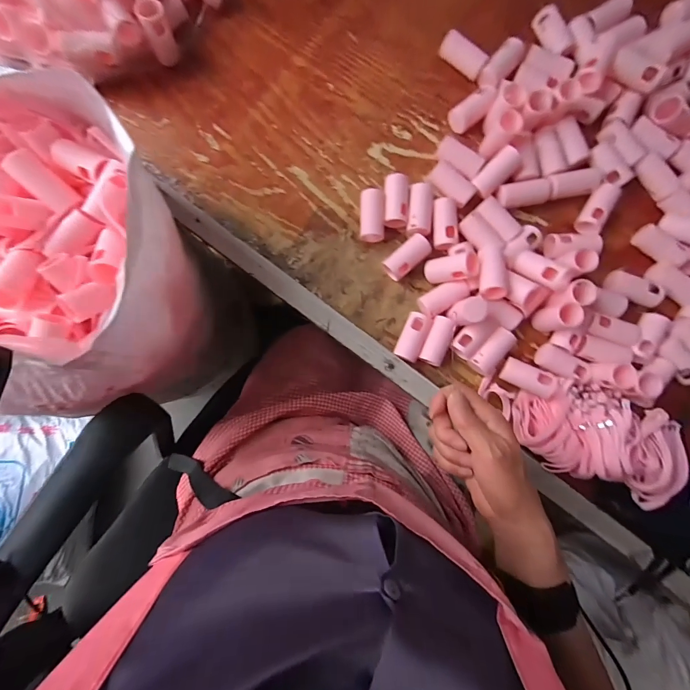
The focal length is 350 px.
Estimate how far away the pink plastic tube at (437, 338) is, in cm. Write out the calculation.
Edges: (448, 317), (428, 364)
Real span: about 6.6 cm
Span in the image = sqrt((448 - 428)^2 + (364 - 317)^2) = 51 px
Depth = focal length * real span / span in the image = 350 * 6.6 / 51 = 45.3 cm
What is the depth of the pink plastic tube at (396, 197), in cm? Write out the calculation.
Edges: (396, 172), (396, 228)
Real span: about 7.4 cm
Span in the image = 228 - 172 = 56 px
Depth = focal length * real span / span in the image = 350 * 7.4 / 56 = 46.2 cm
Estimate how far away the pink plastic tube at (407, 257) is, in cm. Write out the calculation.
Edges: (388, 275), (427, 239)
Real span: about 7.0 cm
Span in the image = sqrt((427 - 388)^2 + (275 - 239)^2) = 53 px
Depth = focal length * real span / span in the image = 350 * 7.0 / 53 = 46.2 cm
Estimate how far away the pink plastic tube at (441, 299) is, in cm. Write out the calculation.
Edges: (420, 311), (467, 282)
Real span: about 7.2 cm
Span in the image = sqrt((467 - 420)^2 + (311 - 282)^2) = 55 px
Depth = focal length * real span / span in the image = 350 * 7.2 / 55 = 45.8 cm
